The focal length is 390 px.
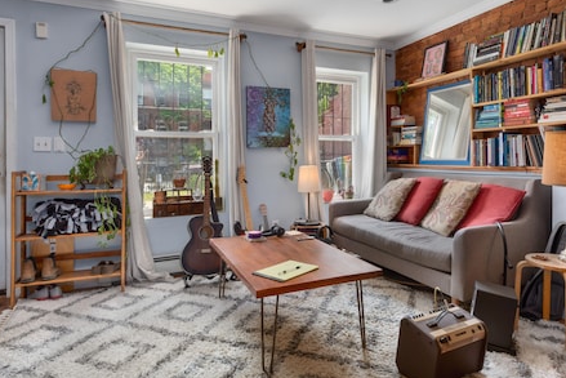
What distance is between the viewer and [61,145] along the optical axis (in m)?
3.29

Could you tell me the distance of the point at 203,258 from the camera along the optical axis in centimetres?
322

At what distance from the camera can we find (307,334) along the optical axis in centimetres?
226

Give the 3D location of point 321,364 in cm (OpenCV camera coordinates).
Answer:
(20, 85, 194)

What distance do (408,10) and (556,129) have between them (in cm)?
164

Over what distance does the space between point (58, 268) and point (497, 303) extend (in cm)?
310

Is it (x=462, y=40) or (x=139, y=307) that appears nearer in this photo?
(x=139, y=307)

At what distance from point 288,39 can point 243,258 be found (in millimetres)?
2567

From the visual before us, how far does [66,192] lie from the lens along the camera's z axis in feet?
9.85

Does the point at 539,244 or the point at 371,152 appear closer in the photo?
the point at 539,244

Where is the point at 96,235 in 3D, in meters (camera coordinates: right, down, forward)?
(-1.43, 0.35, 3.19)

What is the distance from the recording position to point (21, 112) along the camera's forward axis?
3189 mm

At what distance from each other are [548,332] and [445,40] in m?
2.74

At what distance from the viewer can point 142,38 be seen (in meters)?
3.49

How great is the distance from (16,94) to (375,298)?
10.2ft

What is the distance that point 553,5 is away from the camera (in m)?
2.64

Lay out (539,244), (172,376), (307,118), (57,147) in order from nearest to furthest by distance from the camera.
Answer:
(172,376) → (539,244) → (57,147) → (307,118)

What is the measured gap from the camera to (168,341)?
228 centimetres

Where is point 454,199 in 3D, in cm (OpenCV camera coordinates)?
(136, 8, 299)

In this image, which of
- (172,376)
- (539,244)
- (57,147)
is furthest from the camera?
(57,147)

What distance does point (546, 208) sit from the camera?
2.61 meters

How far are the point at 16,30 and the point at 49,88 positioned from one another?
18.9 inches

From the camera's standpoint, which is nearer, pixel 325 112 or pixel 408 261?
pixel 408 261
